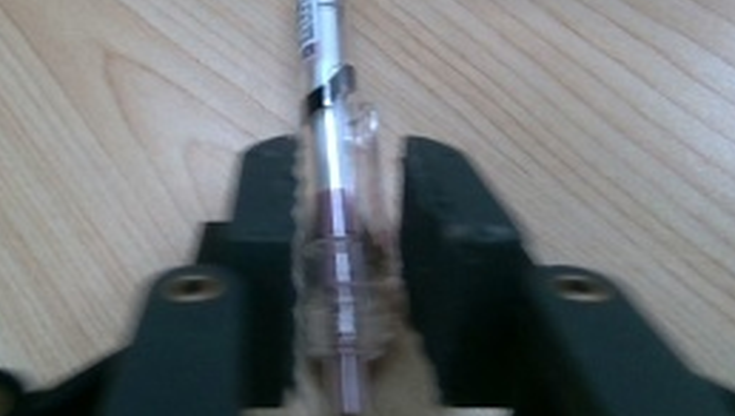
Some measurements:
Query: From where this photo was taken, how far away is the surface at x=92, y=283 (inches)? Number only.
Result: 4.2
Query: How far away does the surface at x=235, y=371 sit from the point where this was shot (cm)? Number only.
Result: 5.6
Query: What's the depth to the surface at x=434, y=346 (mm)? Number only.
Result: 80
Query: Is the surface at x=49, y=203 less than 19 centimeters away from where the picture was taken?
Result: yes
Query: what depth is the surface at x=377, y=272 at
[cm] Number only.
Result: 9.3
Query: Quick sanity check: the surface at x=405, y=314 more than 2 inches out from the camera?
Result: yes
